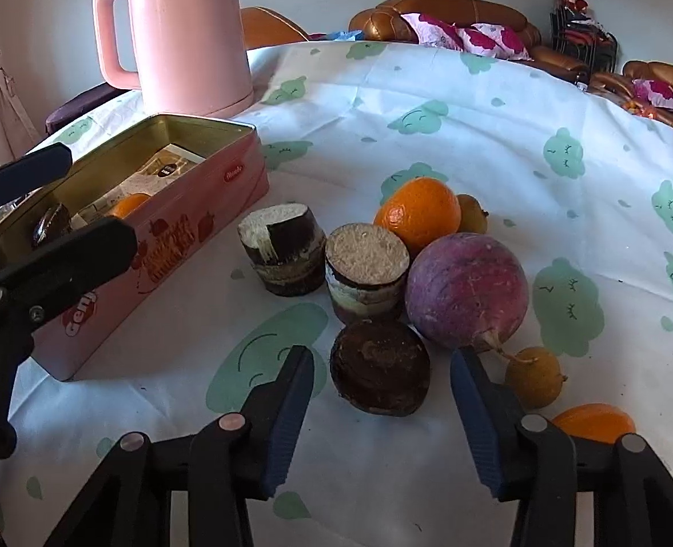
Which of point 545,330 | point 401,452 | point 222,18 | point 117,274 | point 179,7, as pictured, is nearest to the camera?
point 117,274

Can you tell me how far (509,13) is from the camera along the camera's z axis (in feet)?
7.61

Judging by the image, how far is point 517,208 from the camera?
21.4 cm

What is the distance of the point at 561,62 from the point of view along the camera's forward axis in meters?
2.25

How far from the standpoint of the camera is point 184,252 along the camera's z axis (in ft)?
0.64

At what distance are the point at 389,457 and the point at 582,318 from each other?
0.12 meters

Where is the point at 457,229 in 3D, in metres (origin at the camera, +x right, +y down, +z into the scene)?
(0.058, -0.021, 0.161)

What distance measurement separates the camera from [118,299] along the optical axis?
16.4 centimetres

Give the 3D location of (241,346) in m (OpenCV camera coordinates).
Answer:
(-0.044, 0.033, 0.156)

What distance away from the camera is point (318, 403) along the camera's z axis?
0.14 metres

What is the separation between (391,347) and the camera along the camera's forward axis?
0.13 meters

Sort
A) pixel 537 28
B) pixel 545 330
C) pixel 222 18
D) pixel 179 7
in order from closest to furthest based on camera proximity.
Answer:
1. pixel 545 330
2. pixel 179 7
3. pixel 222 18
4. pixel 537 28

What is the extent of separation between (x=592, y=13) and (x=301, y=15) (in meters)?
3.33

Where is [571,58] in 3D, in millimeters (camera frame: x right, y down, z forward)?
(2157, -2062, 2296)

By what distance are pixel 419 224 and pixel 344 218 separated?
2.67 inches

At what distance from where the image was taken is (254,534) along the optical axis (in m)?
0.10

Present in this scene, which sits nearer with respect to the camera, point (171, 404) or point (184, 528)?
point (184, 528)

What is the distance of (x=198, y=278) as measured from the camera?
0.618 feet

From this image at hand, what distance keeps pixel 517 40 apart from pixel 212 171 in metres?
3.16

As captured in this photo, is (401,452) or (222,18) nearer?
(401,452)

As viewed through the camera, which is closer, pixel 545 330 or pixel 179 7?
pixel 545 330

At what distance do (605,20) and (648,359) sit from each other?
4.51m

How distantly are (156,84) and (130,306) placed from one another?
0.28m
